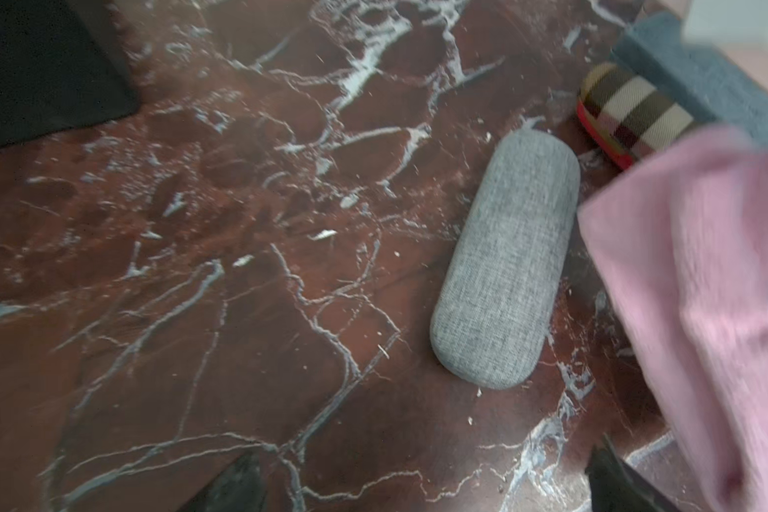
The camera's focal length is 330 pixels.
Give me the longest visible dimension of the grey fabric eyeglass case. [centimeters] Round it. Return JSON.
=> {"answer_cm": 16}
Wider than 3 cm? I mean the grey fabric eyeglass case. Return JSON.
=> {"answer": true}
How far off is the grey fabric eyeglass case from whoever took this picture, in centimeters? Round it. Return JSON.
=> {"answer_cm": 18}
